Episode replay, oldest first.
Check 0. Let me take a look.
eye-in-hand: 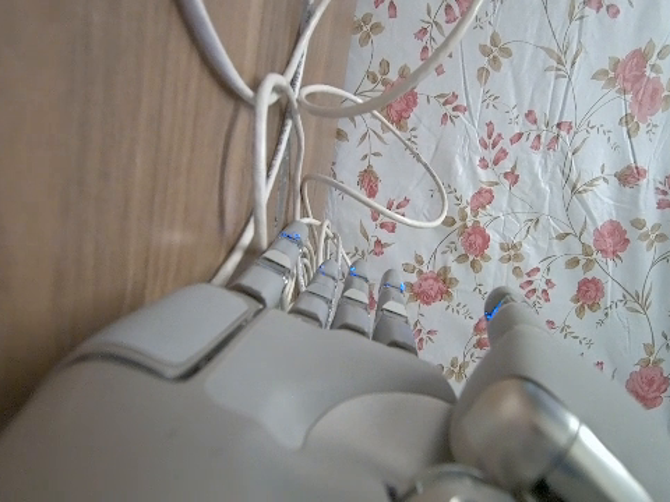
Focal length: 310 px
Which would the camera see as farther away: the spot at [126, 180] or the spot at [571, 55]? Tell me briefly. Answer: It's the spot at [571, 55].
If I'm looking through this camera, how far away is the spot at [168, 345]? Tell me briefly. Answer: Around 6.4 cm.
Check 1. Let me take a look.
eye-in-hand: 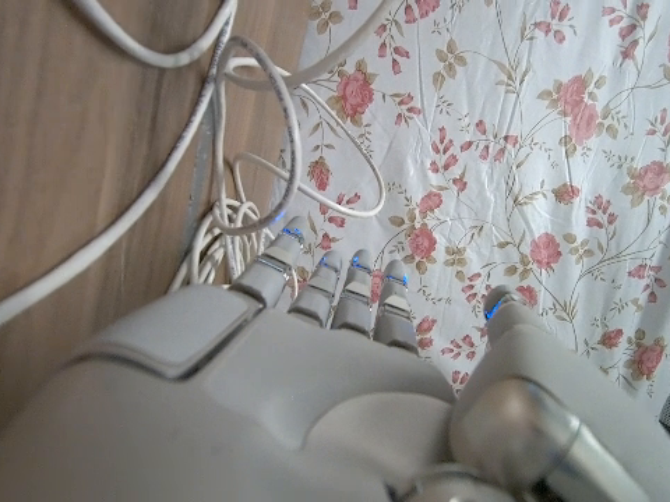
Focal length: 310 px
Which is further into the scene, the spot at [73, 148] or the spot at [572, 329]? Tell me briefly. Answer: The spot at [572, 329] is more distant.
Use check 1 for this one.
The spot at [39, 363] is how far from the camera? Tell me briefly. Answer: Close to 13.2 cm.
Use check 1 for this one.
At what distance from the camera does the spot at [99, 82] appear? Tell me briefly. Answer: About 12.8 cm.
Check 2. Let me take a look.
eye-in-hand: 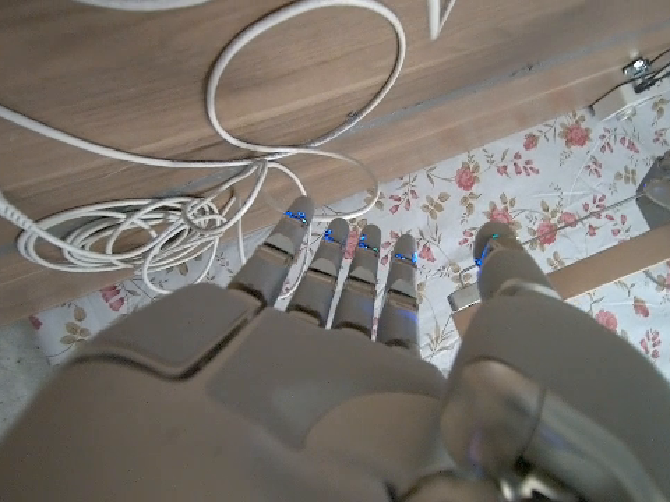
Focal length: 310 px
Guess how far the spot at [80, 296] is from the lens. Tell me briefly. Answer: Roughly 58.0 cm from the viewpoint.
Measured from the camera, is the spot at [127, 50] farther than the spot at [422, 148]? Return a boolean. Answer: False
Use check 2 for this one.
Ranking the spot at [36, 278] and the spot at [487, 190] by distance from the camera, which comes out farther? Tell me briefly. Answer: The spot at [487, 190] is farther.
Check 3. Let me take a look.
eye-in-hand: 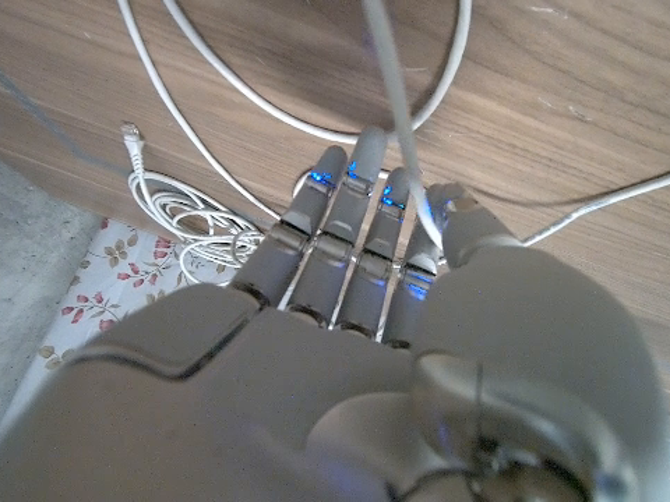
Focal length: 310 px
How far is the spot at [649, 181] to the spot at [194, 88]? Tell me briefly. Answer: ~29.9 cm
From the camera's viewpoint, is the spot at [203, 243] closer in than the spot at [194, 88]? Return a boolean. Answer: False
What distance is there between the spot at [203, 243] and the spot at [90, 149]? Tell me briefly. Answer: ~15.5 cm
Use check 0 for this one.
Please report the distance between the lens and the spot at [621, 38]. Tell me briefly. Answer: Looks like 43.6 cm.
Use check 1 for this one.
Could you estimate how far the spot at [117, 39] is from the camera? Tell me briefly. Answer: The spot at [117, 39] sits about 12.4 cm away.
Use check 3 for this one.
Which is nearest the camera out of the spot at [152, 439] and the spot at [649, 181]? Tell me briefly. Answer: The spot at [152, 439] is in front.
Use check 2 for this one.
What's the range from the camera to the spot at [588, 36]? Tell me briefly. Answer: Looks like 37.4 cm.
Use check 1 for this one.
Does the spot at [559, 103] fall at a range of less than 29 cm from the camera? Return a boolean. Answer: False
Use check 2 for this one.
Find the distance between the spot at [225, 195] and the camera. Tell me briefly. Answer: I'd estimate 41.3 cm.
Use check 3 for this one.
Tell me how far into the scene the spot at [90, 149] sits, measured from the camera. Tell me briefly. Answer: About 40.2 cm from the camera.
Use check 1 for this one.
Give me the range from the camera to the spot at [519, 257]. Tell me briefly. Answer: Roughly 52.4 cm from the viewpoint.
